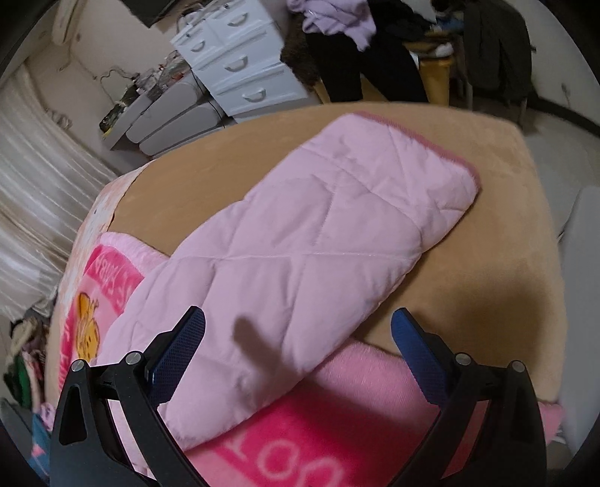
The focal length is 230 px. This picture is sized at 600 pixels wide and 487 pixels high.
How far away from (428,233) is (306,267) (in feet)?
0.239

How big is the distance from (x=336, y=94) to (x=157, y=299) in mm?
729

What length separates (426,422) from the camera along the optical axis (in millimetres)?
78

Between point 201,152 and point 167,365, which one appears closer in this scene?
point 167,365

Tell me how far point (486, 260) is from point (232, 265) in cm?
16.4

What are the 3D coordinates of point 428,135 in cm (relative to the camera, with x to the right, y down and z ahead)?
(11.7, -9.9, 16.6)

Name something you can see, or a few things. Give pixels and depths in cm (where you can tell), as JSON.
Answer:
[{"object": "cuff", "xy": [436, 151], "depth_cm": 13.1}, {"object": "white drawers", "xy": [240, 64], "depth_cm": 76.9}, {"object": "tan bedcover", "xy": [506, 262]}]

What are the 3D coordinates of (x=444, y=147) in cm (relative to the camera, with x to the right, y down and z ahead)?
(12.4, -8.3, 15.2)

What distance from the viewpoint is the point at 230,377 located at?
0.366 ft

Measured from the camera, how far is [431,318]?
4.19 inches

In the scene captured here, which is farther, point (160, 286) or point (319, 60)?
point (319, 60)

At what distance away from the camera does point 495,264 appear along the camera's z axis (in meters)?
0.100

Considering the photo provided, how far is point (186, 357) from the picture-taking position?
88mm

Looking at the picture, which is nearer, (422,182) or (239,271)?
(422,182)

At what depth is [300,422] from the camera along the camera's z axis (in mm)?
106

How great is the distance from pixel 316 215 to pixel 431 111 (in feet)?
0.587

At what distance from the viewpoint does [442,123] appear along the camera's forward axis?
6.52 inches

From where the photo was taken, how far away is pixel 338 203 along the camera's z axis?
0.462 ft
